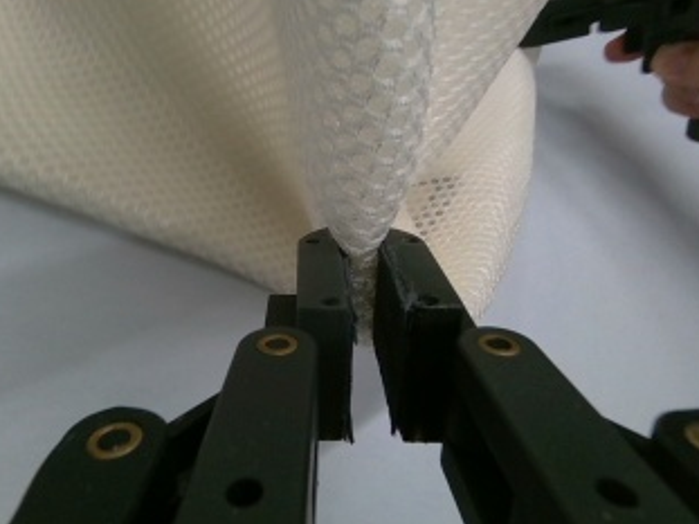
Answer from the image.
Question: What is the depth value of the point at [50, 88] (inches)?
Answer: 6.2 inches.

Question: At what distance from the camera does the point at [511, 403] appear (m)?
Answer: 0.063 metres.

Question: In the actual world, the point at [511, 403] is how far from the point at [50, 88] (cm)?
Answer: 17.3 centimetres.

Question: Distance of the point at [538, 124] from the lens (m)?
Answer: 0.311 metres.

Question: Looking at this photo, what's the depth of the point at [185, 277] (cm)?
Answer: 15.9 centimetres.

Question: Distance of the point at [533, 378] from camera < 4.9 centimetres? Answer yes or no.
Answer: No.

